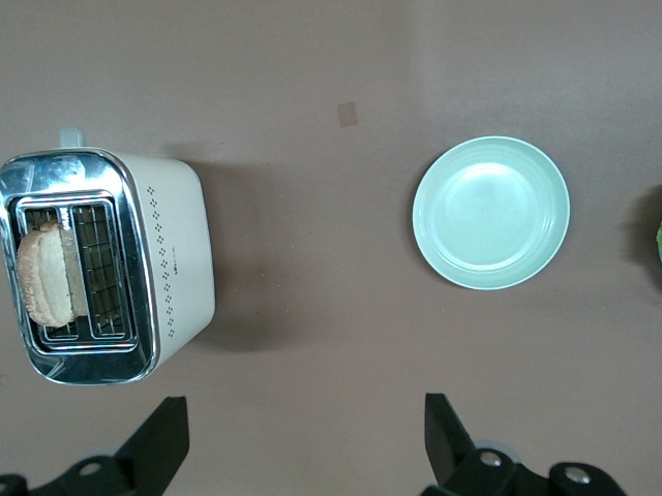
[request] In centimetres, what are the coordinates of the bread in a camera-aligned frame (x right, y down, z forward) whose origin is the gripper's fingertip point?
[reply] (-26.4, -5.4, 21.4)
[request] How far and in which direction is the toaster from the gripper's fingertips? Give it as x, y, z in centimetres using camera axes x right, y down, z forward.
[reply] (-18.8, -10.0, 22.6)
